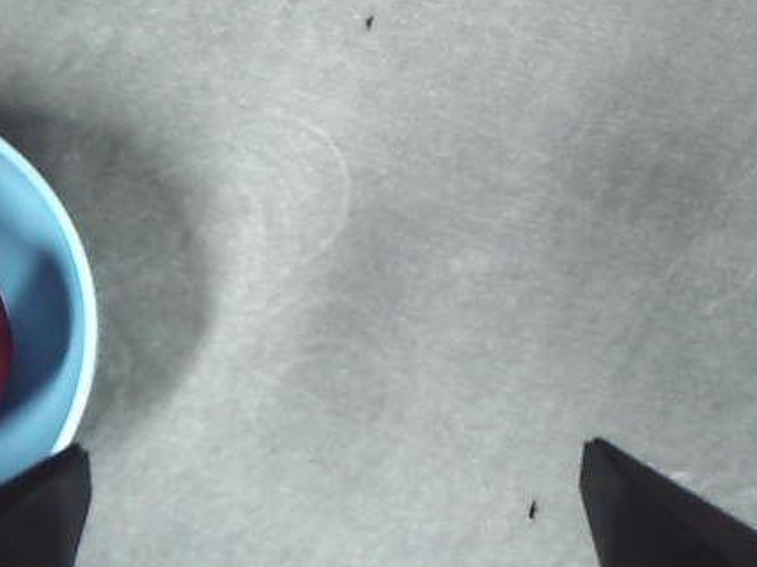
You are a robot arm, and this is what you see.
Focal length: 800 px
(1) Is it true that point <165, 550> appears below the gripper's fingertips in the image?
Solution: yes
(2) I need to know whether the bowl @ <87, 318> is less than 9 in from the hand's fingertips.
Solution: yes
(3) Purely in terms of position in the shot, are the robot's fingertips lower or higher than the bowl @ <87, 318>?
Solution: lower
